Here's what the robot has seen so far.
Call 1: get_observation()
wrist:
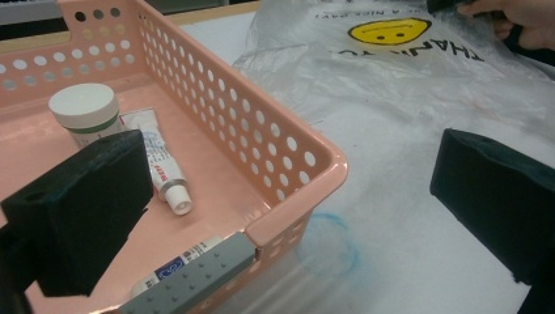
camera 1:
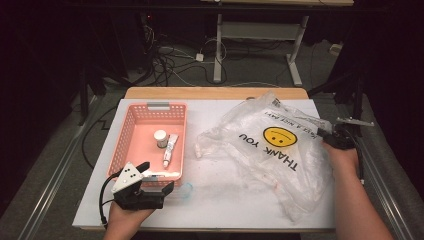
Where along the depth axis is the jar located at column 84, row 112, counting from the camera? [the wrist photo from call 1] Around 187 millimetres
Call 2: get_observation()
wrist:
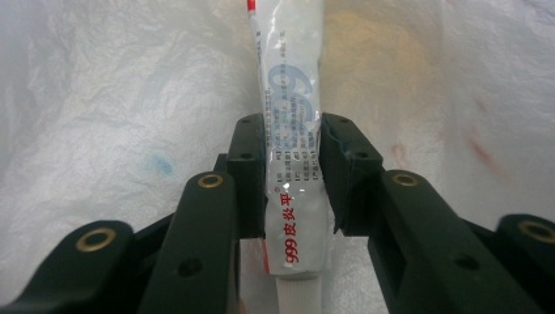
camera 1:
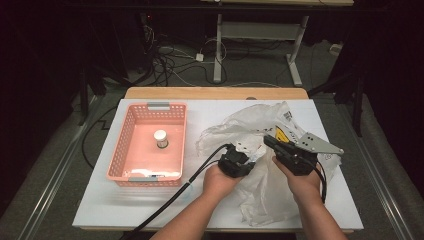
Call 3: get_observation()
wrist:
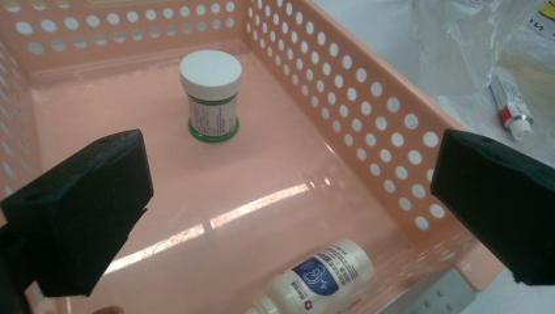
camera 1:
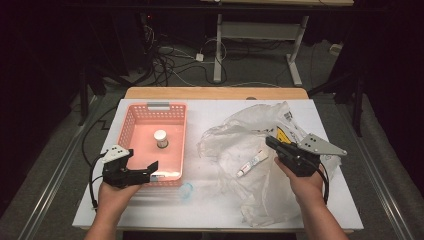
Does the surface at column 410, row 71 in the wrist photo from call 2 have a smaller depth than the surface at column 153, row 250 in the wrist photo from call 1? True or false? True
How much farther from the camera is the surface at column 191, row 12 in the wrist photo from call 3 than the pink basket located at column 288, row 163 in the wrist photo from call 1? 85 millimetres
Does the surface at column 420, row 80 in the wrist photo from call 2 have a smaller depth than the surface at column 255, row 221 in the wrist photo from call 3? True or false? True
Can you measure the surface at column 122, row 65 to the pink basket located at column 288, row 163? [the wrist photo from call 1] Around 239 millimetres
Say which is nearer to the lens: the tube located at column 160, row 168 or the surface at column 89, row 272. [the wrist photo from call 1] The surface at column 89, row 272
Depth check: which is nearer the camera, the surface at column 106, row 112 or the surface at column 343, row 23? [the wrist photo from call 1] The surface at column 106, row 112
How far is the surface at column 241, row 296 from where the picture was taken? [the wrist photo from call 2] Around 96 millimetres
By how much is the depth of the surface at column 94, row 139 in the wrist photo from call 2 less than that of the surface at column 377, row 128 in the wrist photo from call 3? 72 millimetres
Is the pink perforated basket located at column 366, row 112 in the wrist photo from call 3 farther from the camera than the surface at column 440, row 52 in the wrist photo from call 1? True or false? False
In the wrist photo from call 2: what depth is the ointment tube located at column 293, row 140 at Around 87 millimetres
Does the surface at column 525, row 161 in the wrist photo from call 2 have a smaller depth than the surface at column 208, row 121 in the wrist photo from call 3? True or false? True
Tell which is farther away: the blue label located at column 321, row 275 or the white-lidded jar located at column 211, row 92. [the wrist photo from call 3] The white-lidded jar
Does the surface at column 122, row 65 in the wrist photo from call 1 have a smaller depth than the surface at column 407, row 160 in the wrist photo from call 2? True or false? False
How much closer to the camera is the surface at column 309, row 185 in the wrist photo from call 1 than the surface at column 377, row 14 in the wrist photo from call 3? 268 millimetres
